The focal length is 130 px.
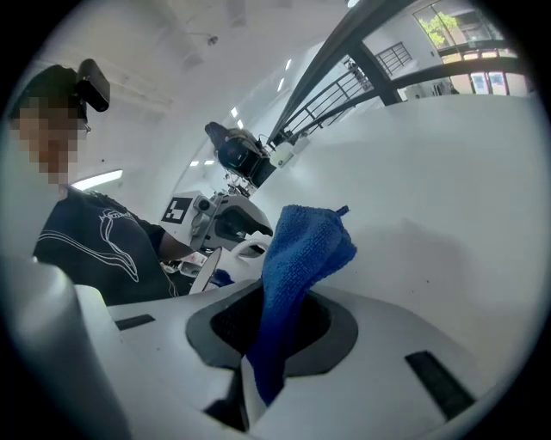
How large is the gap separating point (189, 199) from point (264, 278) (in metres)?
0.188

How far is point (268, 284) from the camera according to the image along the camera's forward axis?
3.29 inches

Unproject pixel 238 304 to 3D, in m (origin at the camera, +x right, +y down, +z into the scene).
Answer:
(-0.023, 0.053, 0.070)

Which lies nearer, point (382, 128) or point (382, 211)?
point (382, 211)

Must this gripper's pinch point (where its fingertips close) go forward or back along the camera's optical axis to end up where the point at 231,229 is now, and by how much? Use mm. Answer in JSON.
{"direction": "forward", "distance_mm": 121}

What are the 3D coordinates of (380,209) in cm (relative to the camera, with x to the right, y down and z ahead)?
(13.4, -1.2, 14.2)

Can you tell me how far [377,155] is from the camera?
19.2cm

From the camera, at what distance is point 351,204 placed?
0.612 feet

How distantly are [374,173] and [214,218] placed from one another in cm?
27.9

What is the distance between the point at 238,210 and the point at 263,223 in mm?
49

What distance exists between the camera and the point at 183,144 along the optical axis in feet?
9.017

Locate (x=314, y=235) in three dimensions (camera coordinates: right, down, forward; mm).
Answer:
(25, 11, 84)

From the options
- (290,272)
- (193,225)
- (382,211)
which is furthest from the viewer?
(193,225)

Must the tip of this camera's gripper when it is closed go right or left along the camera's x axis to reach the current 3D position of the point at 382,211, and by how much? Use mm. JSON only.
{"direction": "right", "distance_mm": 141}

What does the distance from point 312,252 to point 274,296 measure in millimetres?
38

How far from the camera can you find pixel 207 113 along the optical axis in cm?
249.9

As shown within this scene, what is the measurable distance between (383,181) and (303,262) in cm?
18.2

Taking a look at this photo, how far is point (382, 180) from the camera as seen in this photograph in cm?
16.0

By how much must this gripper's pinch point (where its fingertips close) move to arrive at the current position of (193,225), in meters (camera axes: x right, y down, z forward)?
(-0.133, -0.041, 0.092)

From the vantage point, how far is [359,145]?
25.8cm

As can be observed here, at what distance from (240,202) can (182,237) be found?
0.380 ft

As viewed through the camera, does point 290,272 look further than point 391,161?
No

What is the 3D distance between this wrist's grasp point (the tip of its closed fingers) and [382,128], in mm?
383

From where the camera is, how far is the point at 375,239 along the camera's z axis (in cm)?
12.7

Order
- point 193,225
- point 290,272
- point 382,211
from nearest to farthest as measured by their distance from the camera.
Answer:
point 290,272, point 382,211, point 193,225

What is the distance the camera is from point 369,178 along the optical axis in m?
0.183

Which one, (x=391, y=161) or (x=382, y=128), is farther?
(x=382, y=128)
